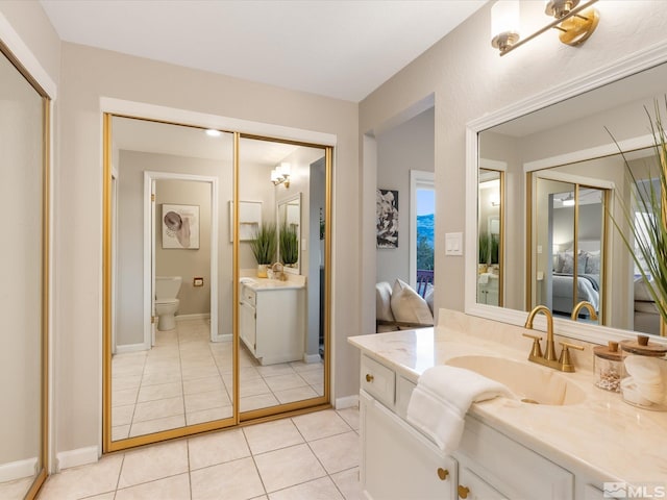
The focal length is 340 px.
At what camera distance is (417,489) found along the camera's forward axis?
1250mm

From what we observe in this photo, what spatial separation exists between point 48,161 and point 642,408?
2704 millimetres

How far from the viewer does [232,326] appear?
8.18 feet

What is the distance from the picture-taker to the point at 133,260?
2305 millimetres

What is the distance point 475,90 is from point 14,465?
9.12 feet

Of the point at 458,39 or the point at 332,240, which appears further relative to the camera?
the point at 332,240

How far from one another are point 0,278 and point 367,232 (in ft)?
7.00

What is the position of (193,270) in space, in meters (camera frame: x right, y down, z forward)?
(-0.99, 0.14, 2.43)

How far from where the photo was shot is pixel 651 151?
3.58ft

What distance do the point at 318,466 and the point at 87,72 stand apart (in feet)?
8.80

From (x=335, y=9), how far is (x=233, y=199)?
134cm

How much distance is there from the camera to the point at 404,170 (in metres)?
3.78

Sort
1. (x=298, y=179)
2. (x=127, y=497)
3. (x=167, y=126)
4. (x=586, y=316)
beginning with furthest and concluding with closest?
(x=298, y=179) → (x=167, y=126) → (x=127, y=497) → (x=586, y=316)

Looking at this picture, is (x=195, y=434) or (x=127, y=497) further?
(x=195, y=434)

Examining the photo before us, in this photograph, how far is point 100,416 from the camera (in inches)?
81.2

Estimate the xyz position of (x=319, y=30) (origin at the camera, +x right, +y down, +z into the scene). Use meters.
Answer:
(-0.08, -1.22, 1.91)

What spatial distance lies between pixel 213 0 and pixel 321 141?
117 cm

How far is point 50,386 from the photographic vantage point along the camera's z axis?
1862 millimetres

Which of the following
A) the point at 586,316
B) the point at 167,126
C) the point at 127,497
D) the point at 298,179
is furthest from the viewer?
the point at 298,179

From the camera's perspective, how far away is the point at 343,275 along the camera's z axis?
278 centimetres

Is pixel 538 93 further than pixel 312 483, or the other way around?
pixel 312 483

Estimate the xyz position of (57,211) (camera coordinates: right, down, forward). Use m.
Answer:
(-1.57, -0.22, 1.95)

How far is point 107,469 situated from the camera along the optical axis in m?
1.96
